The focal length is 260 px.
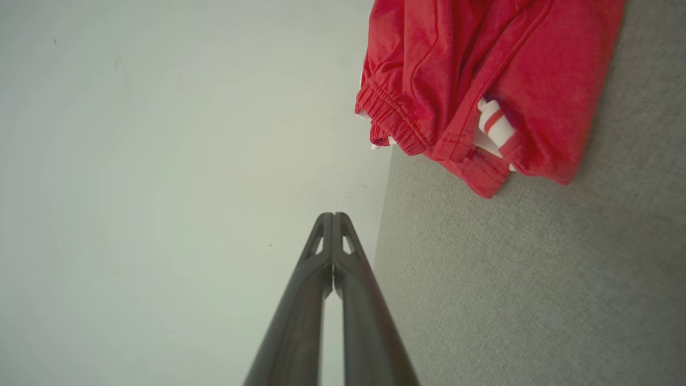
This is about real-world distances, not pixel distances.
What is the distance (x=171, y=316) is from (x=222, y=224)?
0.429 m

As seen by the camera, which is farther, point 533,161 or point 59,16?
point 59,16

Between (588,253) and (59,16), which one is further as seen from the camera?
(59,16)

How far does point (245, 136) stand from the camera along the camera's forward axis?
1.836 feet

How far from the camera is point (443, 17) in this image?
0.125 metres

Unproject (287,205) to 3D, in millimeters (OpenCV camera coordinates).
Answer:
(-133, 30, 643)

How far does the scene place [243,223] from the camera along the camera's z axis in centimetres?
66.3

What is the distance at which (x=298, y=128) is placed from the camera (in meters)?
0.555

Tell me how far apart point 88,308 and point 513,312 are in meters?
1.087

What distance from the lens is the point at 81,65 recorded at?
47.4 cm

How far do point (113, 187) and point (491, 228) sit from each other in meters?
0.765

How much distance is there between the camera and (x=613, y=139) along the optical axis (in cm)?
10.2

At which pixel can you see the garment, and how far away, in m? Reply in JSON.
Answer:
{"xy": [482, 80], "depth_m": 0.131}

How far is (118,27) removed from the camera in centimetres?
45.0

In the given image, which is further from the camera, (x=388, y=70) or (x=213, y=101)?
(x=213, y=101)

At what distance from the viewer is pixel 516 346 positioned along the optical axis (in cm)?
15.1

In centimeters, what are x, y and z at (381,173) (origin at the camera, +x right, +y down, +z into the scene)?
(9.0, -4.4, 61.1)

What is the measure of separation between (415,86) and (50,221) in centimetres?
89.0
